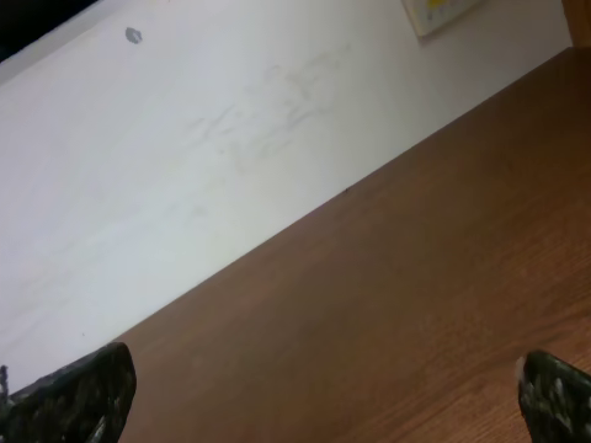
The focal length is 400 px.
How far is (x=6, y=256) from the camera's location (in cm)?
60.1

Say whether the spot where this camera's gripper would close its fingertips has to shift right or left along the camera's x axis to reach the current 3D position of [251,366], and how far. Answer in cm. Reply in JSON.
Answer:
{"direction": "left", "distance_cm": 5.2}

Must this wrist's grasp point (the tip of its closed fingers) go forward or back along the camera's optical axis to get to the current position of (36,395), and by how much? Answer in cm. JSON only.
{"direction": "back", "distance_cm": 2.5}

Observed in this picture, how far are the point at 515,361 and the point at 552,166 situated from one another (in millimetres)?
245

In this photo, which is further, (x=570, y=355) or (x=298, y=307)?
(x=298, y=307)

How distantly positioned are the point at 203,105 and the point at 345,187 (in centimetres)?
24.7

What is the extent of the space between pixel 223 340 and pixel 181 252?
20.5 cm

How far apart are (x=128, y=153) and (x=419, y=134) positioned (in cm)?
44.1

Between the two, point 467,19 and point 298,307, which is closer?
point 298,307

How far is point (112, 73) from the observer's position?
21.38 inches

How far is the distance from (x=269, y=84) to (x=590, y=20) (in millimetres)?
511

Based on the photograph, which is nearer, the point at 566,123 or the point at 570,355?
the point at 570,355

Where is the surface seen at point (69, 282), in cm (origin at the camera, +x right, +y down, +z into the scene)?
(-33.7, 9.1, 62.7)

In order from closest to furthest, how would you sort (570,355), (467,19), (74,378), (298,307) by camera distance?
(74,378) → (570,355) → (298,307) → (467,19)

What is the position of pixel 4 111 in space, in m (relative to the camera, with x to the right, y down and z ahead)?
(-0.370, -0.141, 0.540)

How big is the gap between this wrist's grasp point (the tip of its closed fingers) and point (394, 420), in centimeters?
21.4

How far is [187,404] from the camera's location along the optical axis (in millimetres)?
420

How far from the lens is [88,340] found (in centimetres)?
66.4

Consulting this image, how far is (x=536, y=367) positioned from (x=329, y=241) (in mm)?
450

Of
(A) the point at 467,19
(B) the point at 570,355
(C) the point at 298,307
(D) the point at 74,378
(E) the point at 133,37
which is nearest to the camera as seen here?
(D) the point at 74,378

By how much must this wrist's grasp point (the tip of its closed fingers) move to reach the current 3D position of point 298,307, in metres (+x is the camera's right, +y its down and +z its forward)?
(-0.004, 0.062, 0.357)

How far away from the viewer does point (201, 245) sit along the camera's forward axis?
0.640 metres

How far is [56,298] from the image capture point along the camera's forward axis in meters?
0.633

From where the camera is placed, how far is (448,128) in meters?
0.627

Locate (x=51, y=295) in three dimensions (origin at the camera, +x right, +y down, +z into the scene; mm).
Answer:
(-365, 112, 630)

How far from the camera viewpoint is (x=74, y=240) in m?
0.608

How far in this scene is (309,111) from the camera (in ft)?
1.959
